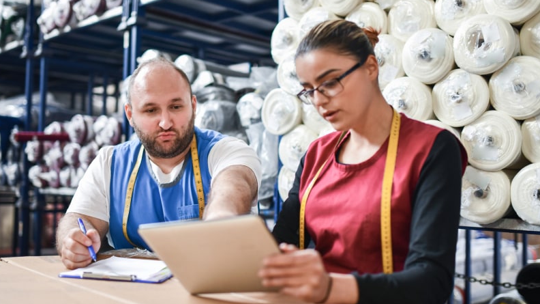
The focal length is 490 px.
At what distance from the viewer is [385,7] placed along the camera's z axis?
2479 mm

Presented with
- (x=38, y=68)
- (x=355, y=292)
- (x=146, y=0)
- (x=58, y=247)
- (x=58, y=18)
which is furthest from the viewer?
(x=38, y=68)

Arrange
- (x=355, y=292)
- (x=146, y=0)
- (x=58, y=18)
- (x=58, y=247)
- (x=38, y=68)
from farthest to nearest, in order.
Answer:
1. (x=38, y=68)
2. (x=58, y=18)
3. (x=146, y=0)
4. (x=58, y=247)
5. (x=355, y=292)

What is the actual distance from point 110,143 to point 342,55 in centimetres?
357

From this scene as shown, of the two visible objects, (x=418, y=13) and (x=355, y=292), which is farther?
(x=418, y=13)

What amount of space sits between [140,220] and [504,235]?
17.9 ft

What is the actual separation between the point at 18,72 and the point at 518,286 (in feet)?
23.4

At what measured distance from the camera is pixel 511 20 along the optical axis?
2.02 m

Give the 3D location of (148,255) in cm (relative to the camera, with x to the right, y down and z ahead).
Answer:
(-43, 37, 176)

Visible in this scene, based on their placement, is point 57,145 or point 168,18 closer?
point 168,18

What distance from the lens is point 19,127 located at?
5.85 metres

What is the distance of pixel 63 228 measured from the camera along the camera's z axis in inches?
73.9

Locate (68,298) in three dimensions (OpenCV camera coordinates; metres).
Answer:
(-0.48, 0.35, 1.17)

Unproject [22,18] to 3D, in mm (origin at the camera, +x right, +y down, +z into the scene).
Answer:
(-2901, -1564, 5767)

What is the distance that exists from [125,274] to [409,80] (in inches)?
61.3

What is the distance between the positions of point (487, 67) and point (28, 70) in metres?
5.24

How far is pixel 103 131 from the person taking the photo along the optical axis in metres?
4.54

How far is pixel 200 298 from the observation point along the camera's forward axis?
1173 mm

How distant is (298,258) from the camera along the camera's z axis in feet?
3.13

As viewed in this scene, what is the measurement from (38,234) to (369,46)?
5.00m

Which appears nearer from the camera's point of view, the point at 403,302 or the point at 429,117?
the point at 403,302

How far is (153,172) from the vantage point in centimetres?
209

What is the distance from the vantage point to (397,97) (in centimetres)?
232
